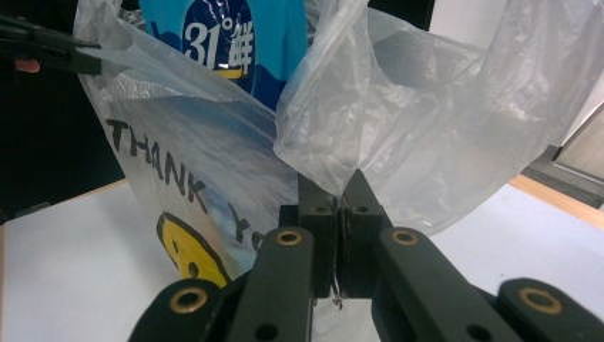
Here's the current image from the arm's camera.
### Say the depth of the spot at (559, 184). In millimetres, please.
It's roughly 1303 mm from the lens.

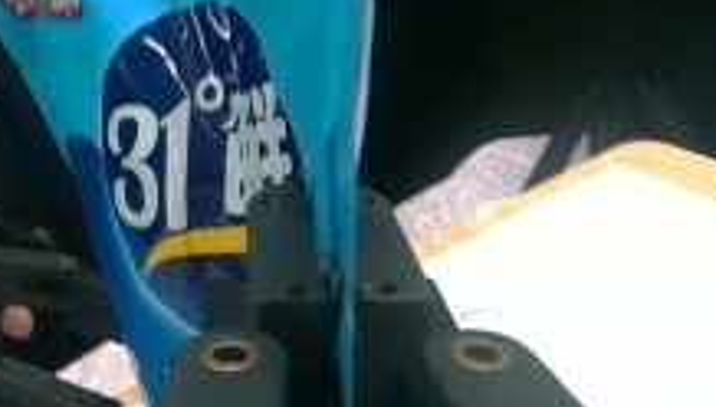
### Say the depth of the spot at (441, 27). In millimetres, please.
It's roughly 1362 mm from the lens.

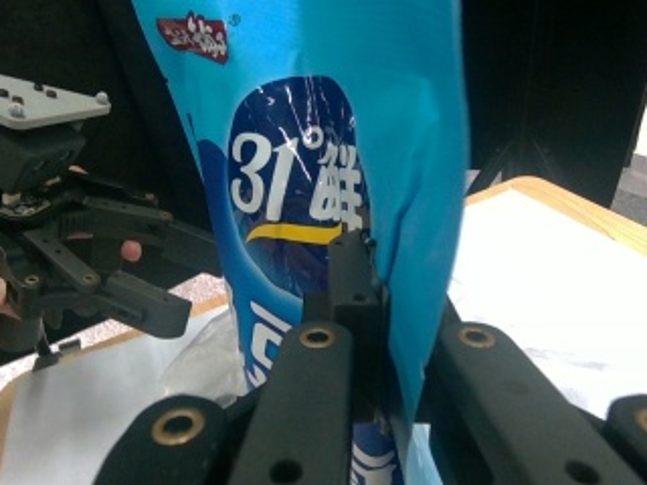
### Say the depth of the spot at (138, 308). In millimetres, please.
It's roughly 190 mm from the lens.

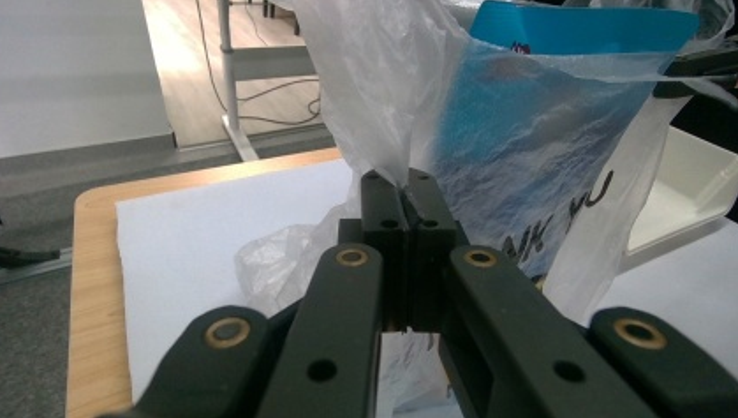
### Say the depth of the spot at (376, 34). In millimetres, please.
It's roughly 104 mm from the lens.

